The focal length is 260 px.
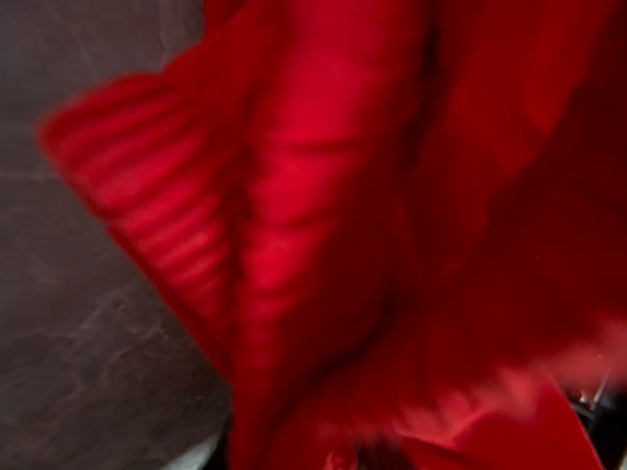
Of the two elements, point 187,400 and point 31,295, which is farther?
point 187,400

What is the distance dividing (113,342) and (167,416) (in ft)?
0.097

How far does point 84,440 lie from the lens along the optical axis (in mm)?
68

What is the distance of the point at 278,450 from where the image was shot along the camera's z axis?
2.44 inches

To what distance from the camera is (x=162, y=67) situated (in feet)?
0.216

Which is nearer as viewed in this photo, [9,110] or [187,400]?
[9,110]

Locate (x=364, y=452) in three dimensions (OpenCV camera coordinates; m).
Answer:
(0.012, 0.046, 0.061)

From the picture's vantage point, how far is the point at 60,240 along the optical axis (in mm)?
59

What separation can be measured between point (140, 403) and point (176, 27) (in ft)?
0.320

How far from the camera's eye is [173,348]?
79 millimetres

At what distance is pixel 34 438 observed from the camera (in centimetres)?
6.2

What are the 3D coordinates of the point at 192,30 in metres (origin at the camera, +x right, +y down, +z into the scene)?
(-0.032, -0.051, 0.069)

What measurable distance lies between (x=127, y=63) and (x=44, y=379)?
0.074m

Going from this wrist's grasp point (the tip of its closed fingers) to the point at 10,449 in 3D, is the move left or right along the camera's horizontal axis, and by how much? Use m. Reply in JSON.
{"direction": "left", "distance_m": 0.067}

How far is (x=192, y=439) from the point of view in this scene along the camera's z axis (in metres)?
0.087

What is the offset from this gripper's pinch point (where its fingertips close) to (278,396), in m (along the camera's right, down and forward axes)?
(-0.005, -0.015, -0.032)

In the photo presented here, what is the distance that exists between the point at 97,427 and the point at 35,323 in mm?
32

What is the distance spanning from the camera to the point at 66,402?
65mm

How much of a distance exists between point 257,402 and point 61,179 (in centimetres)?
6.5

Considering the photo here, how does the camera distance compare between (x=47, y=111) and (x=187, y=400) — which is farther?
(x=187, y=400)

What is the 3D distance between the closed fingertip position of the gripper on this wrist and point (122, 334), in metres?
0.060

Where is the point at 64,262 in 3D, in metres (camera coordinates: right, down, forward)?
(-0.059, 0.006, 0.060)

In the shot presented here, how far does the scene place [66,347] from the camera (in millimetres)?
63
